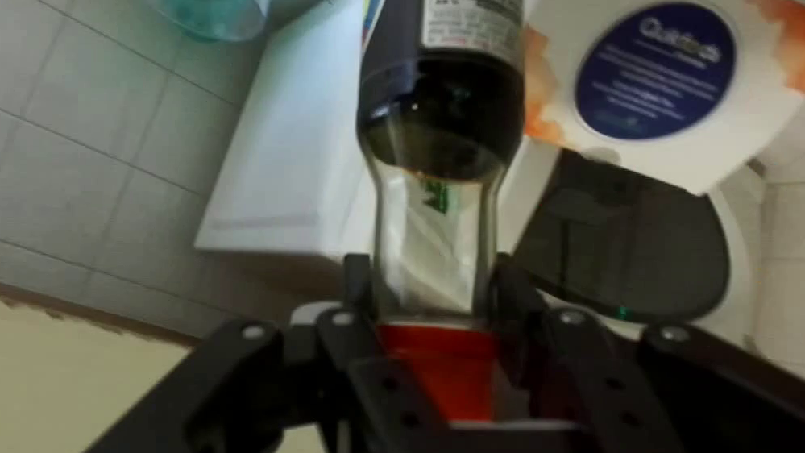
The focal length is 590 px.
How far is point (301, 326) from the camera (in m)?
0.131
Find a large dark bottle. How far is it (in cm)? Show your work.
Location: (441, 113)
Opposite edges: (358, 127), (522, 128)
Size in pixels = √((522 - 358)² + (128 - 127)²) = 164 px
Real size ≈ 4.3 cm
Depth = focal length × real size / size in pixels = 590 × 4.3 / 164 = 15.5 cm
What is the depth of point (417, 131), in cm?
15.0
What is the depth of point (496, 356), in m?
0.148
